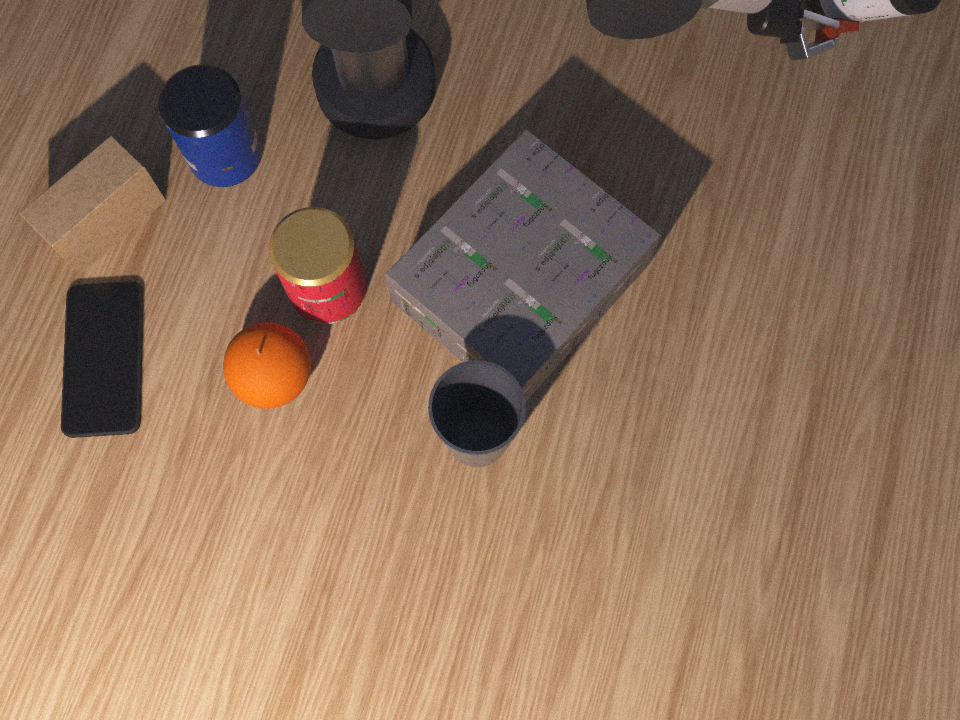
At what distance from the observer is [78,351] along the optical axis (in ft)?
3.414

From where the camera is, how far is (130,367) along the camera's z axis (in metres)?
1.036

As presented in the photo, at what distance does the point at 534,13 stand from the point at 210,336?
0.468 m

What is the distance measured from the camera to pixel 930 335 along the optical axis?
1052 millimetres

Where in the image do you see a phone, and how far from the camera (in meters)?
(102, 359), 1.038 meters

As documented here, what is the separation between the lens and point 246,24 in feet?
3.774

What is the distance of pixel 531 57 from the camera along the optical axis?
44.81 inches

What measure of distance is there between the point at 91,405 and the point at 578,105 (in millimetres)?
553

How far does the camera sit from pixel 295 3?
1157mm

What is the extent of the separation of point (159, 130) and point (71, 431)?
0.315 metres

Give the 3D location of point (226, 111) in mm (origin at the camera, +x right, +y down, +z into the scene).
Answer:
(-227, -222, 998)

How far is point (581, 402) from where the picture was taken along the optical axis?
1.034 meters

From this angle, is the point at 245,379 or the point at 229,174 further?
the point at 229,174

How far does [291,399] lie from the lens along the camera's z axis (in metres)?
1.000

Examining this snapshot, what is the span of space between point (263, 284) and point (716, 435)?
450mm

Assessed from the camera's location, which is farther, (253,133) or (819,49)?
(253,133)

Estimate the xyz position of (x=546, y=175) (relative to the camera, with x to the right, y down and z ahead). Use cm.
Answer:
(6.1, -16.9, 102.0)

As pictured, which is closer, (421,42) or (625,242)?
(625,242)
